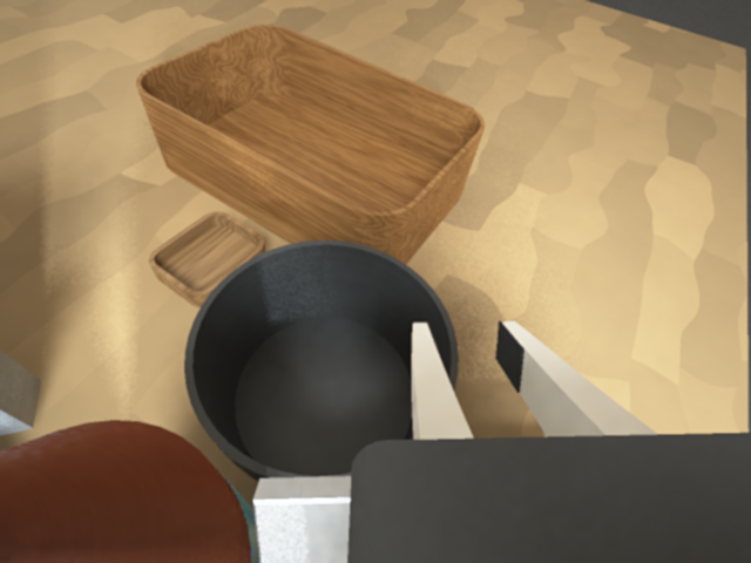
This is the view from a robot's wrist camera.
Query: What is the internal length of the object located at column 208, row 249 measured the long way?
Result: 6.3 cm
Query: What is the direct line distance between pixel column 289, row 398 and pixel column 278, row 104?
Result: 33.2 cm
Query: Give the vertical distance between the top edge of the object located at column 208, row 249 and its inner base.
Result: 1.2 cm
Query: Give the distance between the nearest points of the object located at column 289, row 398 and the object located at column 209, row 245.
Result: 4.6 cm
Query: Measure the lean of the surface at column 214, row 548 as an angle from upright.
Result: 28 degrees
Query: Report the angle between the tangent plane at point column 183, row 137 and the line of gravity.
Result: 0 degrees
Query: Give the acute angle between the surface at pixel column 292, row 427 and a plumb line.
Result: 90 degrees
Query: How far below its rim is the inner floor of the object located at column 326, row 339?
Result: 6.9 cm
